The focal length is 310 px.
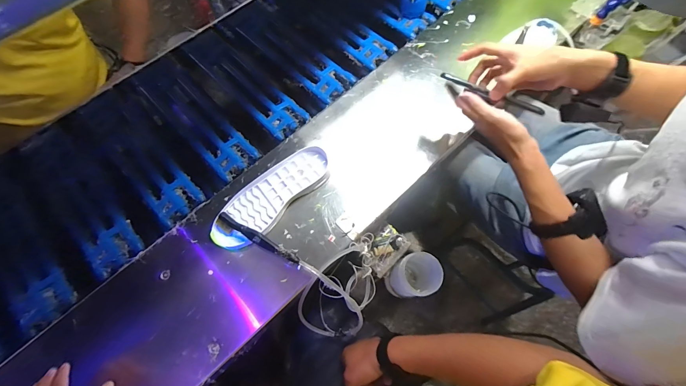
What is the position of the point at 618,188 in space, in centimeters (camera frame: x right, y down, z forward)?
(41.3, -0.7, 46.7)

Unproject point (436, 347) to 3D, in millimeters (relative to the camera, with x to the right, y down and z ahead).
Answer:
(134, 222, 441)

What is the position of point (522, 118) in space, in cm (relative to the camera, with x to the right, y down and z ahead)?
(46.0, -19.0, 79.5)

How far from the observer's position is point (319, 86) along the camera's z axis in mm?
705

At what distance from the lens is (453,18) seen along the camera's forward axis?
0.72 meters

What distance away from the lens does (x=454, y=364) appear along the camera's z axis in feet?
1.36

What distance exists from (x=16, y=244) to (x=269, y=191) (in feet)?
1.90

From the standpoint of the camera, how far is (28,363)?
1.480ft

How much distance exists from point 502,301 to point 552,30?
2.819 ft

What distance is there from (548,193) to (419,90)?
1.075 ft

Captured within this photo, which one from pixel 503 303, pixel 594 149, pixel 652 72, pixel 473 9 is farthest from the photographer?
pixel 503 303

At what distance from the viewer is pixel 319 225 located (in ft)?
1.76

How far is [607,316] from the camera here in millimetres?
344

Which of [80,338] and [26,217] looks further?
[26,217]

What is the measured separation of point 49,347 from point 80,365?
0.211 ft

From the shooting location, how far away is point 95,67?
61.2 cm

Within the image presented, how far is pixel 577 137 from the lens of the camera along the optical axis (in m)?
0.69

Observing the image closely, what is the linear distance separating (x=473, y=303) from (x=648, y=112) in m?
0.85

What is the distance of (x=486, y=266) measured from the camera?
1.15 m

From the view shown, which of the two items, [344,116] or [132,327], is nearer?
[132,327]

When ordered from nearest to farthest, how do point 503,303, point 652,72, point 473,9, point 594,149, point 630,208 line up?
point 630,208, point 652,72, point 594,149, point 473,9, point 503,303

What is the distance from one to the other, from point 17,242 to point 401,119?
84.6 cm

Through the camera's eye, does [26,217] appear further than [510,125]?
Yes
